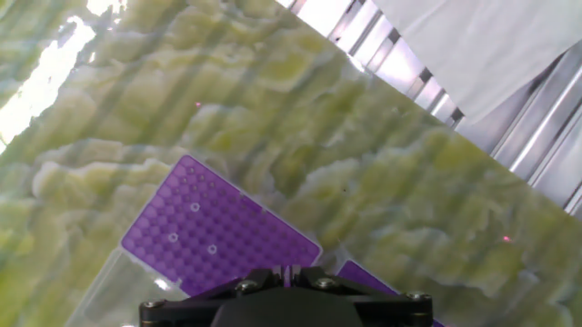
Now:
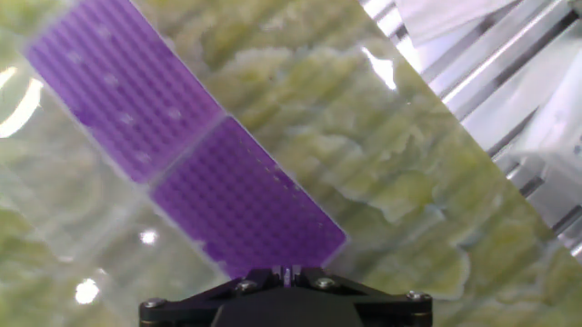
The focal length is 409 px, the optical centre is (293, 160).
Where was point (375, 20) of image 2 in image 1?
[428, 111]
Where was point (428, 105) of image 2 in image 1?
[499, 178]
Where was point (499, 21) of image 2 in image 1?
[547, 79]
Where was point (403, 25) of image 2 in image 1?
[457, 109]
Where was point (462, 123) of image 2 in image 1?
[534, 186]
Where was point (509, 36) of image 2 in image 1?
[559, 93]
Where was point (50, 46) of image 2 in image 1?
[144, 231]
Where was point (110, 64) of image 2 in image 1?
[206, 233]
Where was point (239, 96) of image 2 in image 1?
[318, 214]
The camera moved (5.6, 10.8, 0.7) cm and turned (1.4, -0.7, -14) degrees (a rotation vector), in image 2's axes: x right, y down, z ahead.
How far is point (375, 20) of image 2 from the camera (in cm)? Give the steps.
Match in image 1: (428, 111)
Lens distortion: small
With the camera's turn undone = (428, 111) rotated by (-1.4, 0.7, 14) degrees = (440, 156)
Parallax in y = 156 - 20 = 136 px
Pixels from centre = 156 - 160 = -4 px
Depth = (focal length * move down - pixels from centre * move ahead) / parallax = (409 * 10.8 - (-4) * 0.7) / 136 = (4417.2 - (-2.8)) / 136 = 4420 / 136 = 32.5 cm
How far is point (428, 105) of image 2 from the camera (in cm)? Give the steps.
Match in image 1: (499, 178)
Lens distortion: small
With the camera's turn undone = (499, 178) rotated by (-1.4, 0.7, 14) degrees = (494, 238)
Parallax in y = 238 - 105 = 133 px
Pixels from centre = 238 - 160 = 78 px
Depth = (focal length * move down - pixels from centre * move ahead) / parallax = (409 * 10.8 - 78 * 0.7) / 133 = (4417.2 - 54.6) / 133 = 4362.6 / 133 = 32.8 cm
